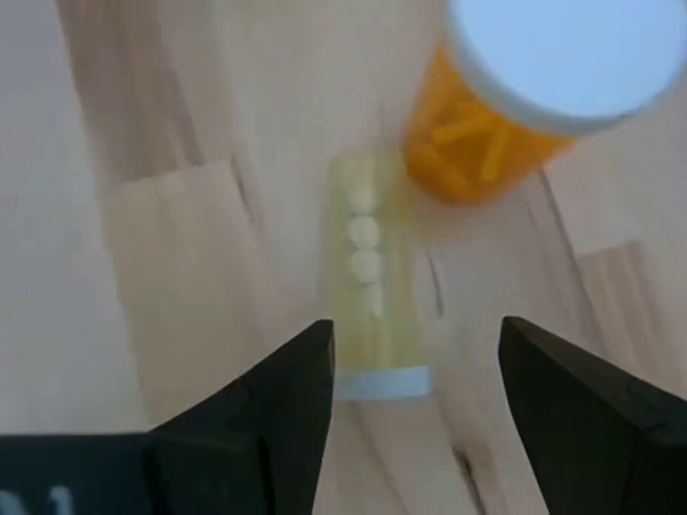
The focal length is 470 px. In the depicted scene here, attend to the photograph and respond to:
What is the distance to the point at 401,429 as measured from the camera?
129 mm

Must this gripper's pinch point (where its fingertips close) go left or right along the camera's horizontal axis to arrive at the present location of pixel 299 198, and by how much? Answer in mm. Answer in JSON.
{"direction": "left", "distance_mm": 30}

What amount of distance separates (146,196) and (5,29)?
0.068 m

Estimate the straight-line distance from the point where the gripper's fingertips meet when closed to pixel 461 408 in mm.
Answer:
36

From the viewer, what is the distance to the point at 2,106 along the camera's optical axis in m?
0.141

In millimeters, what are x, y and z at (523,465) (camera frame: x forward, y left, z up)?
(128, -51, -59)

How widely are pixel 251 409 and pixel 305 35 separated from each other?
0.407ft

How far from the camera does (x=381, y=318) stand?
134mm

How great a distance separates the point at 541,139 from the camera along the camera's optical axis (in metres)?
0.084

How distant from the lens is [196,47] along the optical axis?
0.481 ft

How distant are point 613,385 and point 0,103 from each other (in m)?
0.171

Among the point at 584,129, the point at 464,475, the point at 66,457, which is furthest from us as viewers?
the point at 464,475

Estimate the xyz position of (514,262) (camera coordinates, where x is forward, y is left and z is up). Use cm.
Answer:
(13.8, -5.2, -0.2)

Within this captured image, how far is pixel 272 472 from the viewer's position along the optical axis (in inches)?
2.49

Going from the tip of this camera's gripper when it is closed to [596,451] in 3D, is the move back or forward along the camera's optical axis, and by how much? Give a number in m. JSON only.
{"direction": "back", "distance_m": 0.044}

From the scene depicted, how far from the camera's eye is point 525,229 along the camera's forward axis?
14.0 centimetres

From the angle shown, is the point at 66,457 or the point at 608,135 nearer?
the point at 66,457

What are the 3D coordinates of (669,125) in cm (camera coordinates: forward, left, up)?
(14.8, -10.9, 4.4)

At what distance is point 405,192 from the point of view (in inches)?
5.49

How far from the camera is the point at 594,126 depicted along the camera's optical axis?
7.6cm

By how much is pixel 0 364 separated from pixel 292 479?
10.0cm

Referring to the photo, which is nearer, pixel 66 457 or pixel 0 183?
pixel 66 457

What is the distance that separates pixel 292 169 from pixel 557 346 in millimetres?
89

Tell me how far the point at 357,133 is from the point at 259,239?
0.144ft

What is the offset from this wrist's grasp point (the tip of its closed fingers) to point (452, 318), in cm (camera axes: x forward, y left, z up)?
(2.7, -1.4, 0.2)

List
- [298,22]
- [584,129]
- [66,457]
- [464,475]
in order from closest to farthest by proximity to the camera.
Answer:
[66,457] → [584,129] → [464,475] → [298,22]

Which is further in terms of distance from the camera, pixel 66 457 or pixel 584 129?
pixel 584 129
